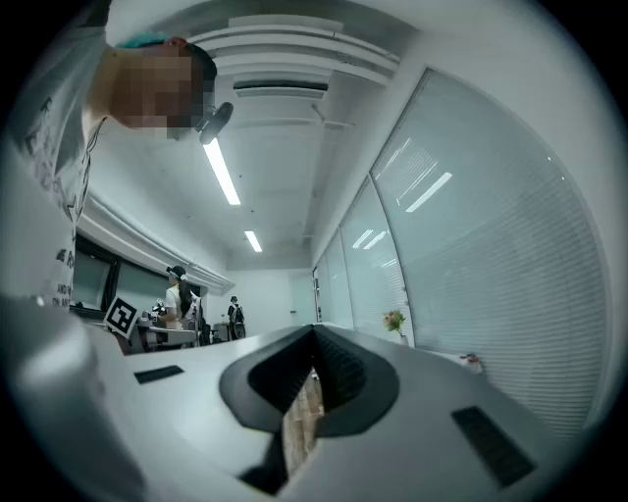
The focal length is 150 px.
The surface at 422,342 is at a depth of 0.80 meters.
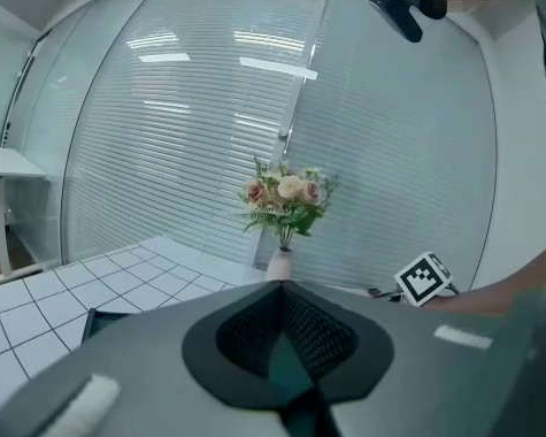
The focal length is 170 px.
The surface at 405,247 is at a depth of 0.55 meters.
